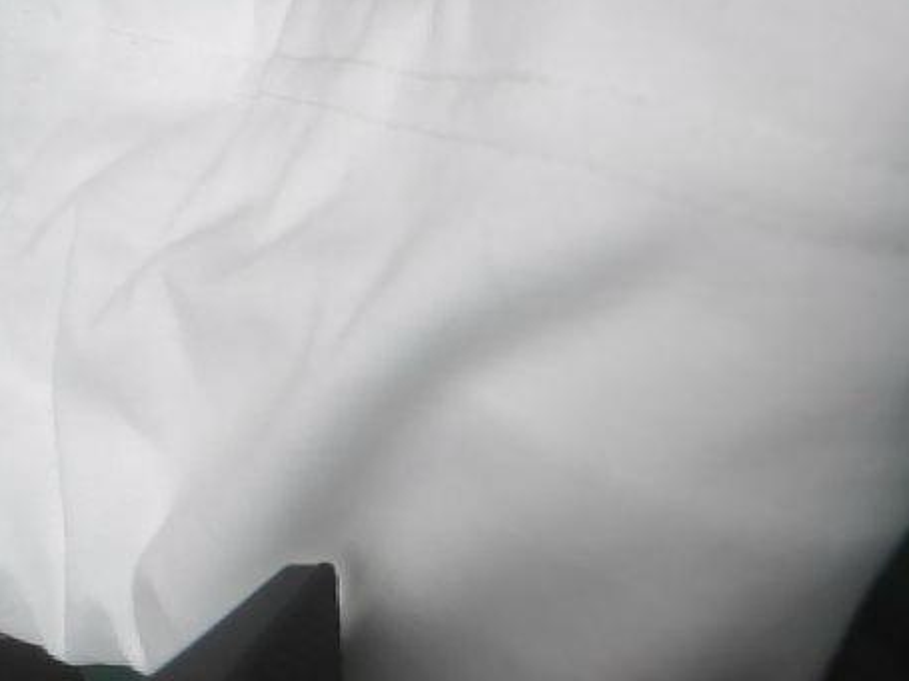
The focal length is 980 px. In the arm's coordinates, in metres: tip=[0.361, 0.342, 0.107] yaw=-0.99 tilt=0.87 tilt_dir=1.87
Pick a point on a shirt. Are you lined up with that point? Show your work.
Shirt: at (578, 346)
Where the gripper would land if it went straight down: (566, 638)
Gap right in the picture ≈ 0.012 m
Gap up in the picture ≈ 0.039 m
Picture right, in the arm's axes = (cos(yaw), sin(yaw)) = (cos(-0.99), sin(-0.99)) = (0.549, -0.836)
Picture up, in the arm's axes = (-sin(yaw), cos(yaw)) = (0.836, 0.549)
Move = gap right × picture right + gap up × picture up = 0.012 × (0.549, -0.836) + 0.039 × (0.836, 0.549) = (0.039, 0.011) m
Goal = tip + move = (0.361, 0.342) + (0.039, 0.011) = (0.400, 0.353) m
Distance to move = √(0.039² + 0.011²) = 0.041 m
Lined up (within 0.02 m)? 0.041 ≥ 0.02, so no
